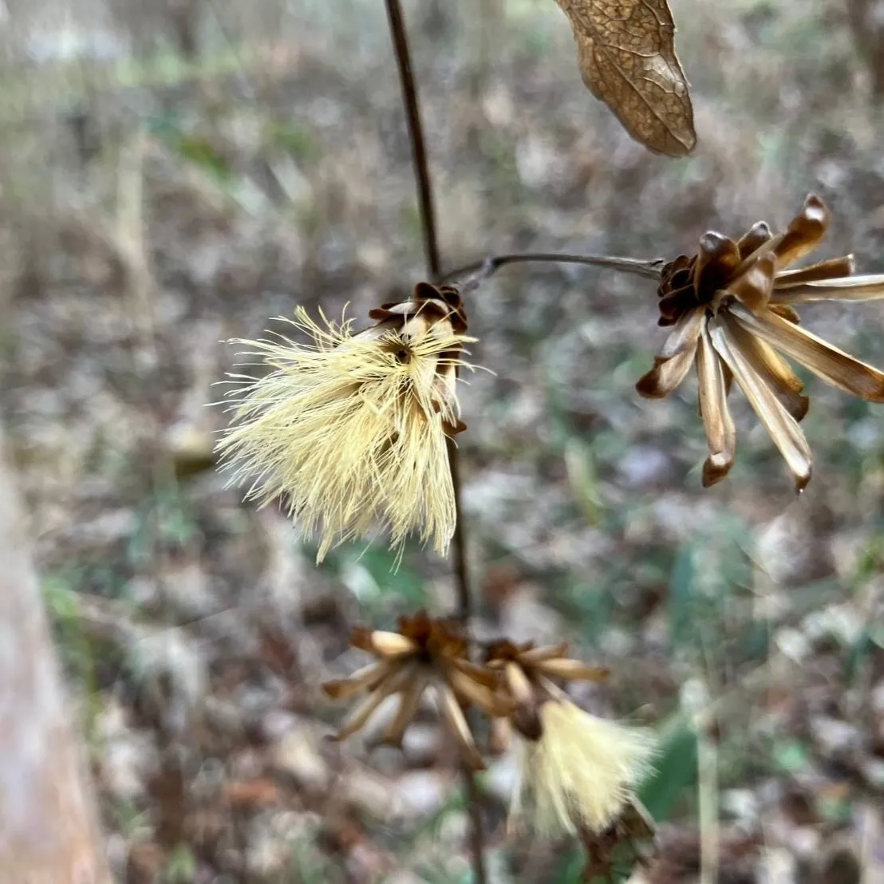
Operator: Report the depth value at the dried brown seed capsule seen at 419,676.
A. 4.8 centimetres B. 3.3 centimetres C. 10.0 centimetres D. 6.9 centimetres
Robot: C. 10.0 centimetres
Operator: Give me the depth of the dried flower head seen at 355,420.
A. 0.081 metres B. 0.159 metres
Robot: A. 0.081 metres
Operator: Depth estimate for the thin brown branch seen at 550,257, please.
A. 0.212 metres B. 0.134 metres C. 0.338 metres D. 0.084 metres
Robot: D. 0.084 metres
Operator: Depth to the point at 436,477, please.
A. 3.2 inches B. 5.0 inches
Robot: A. 3.2 inches
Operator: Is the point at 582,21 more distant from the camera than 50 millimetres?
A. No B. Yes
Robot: B. Yes
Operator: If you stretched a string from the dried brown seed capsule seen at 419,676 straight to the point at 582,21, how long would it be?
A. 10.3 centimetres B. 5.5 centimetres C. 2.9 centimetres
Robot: B. 5.5 centimetres
